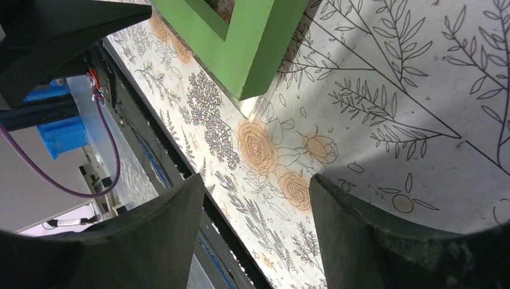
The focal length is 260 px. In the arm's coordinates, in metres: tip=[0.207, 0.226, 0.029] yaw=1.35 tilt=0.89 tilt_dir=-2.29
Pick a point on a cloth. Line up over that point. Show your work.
Cloth: pixel (255, 205)
Going straight down, the gripper lands at: (287, 162)
Error right in the picture ≈ -0.032 m
Error up in the picture ≈ -0.055 m
Picture right, in the arm's axes = (cos(yaw), sin(yaw)) = (cos(1.35), sin(1.35)) = (0.219, 0.976)
Picture up, in the arm's axes = (-sin(yaw), cos(yaw)) = (-0.976, 0.219)
Move = error right × picture right + error up × picture up = -0.032 × (0.219, 0.976) + (-0.055) × (-0.976, 0.219) = (0.047, -0.043) m
Target = tip + move = (0.207, 0.226) + (0.047, -0.043) = (0.254, 0.183) m
Length of the move = √(0.047² + (-0.043)²) = 0.064 m
Already lined up (within 0.02 m)? 0.064 ≥ 0.02, so no
